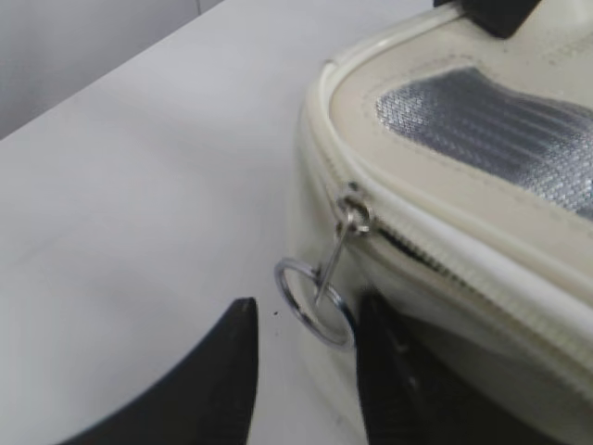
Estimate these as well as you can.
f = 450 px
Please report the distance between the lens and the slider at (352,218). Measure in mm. 103 mm
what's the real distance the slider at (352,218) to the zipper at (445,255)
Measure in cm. 2.3 cm
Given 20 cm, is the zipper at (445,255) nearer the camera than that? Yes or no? yes
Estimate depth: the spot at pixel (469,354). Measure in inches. 3.8 in
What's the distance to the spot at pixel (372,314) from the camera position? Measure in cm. 10.5 cm
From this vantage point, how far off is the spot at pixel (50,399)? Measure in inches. 8.1 in
